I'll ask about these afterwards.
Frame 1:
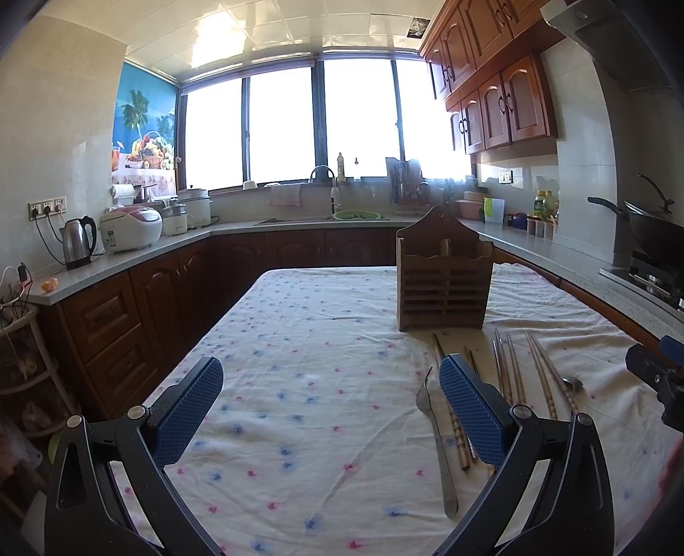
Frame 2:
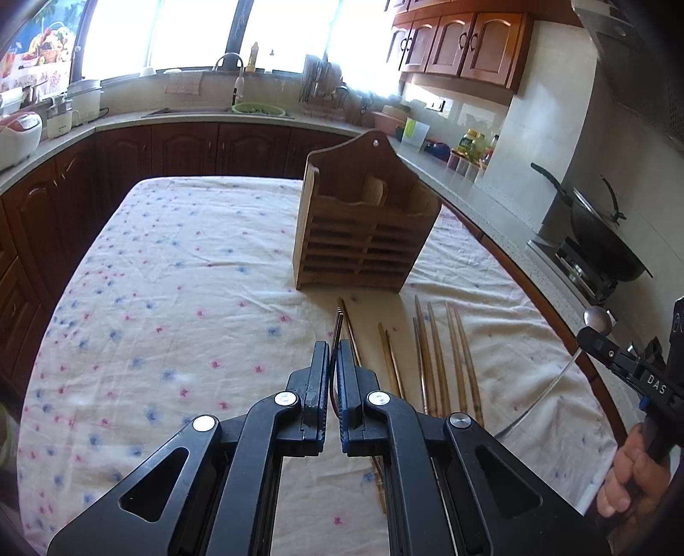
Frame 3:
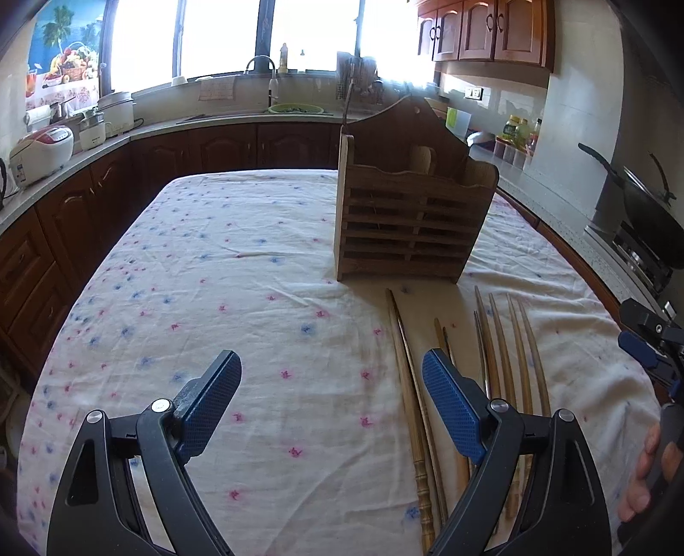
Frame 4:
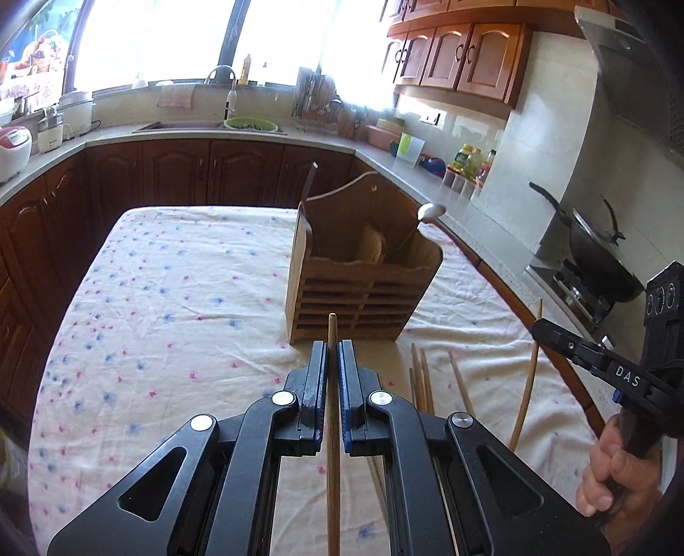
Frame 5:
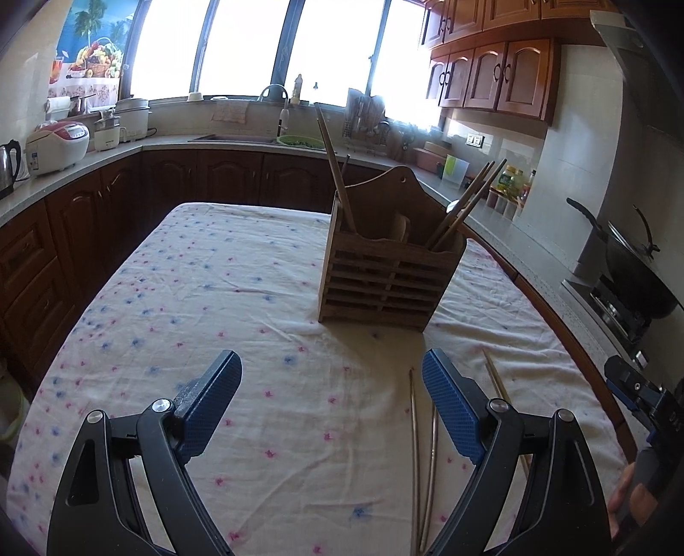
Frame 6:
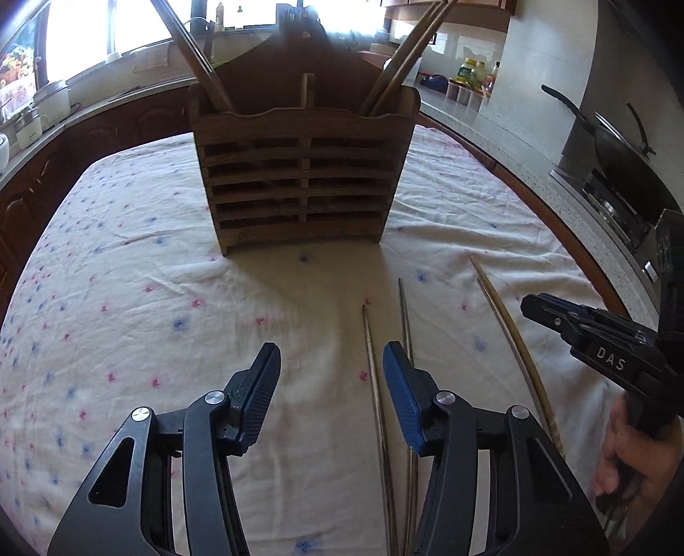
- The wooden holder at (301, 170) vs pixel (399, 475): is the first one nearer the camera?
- no
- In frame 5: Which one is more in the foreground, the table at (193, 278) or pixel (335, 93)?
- the table at (193, 278)
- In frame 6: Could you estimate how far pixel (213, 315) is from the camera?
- about 17 cm
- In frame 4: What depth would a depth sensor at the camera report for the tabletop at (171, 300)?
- about 29 cm
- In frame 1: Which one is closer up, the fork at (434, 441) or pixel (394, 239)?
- the fork at (434, 441)
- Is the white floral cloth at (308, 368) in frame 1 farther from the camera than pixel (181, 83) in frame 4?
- no
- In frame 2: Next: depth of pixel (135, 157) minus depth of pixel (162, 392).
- about 77 cm
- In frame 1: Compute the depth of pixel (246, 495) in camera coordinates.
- about 14 cm
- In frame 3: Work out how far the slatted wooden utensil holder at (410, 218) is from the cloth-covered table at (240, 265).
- about 18 cm
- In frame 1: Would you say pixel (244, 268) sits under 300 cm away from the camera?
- yes
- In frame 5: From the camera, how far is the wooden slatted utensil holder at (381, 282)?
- about 28 cm
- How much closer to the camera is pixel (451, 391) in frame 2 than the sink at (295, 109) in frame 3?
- 97 cm
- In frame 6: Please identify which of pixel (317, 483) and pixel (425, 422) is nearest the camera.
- pixel (425, 422)
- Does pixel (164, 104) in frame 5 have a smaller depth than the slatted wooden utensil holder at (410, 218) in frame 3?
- no
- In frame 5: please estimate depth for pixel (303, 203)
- about 133 cm
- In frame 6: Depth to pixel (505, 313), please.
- about 20 cm
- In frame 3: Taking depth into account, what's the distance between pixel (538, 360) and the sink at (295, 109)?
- about 149 cm
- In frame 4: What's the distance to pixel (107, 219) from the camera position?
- about 102 cm
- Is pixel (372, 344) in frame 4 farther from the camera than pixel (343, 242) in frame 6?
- yes
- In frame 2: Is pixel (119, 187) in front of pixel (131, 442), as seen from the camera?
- no
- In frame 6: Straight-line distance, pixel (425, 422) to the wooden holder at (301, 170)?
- about 16 cm
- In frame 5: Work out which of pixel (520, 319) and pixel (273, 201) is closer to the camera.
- pixel (520, 319)
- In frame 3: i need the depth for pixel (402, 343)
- about 21 cm
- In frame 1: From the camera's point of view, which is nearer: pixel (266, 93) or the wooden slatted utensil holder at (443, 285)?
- the wooden slatted utensil holder at (443, 285)
